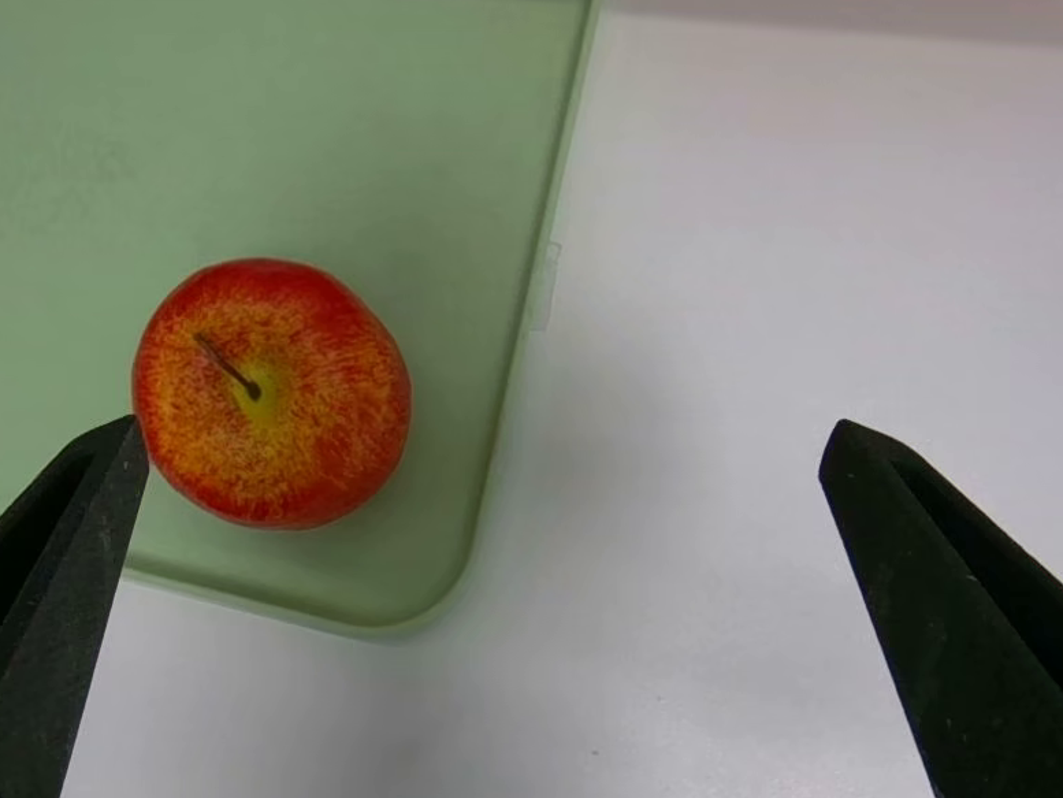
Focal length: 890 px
<question>Suppose you trimmed away the left half of the picture. Would most of the apple remain?</question>
<answer>no</answer>
<question>Would a small pan to the right move the apple closer to the edge of the picture?</question>
<answer>yes</answer>
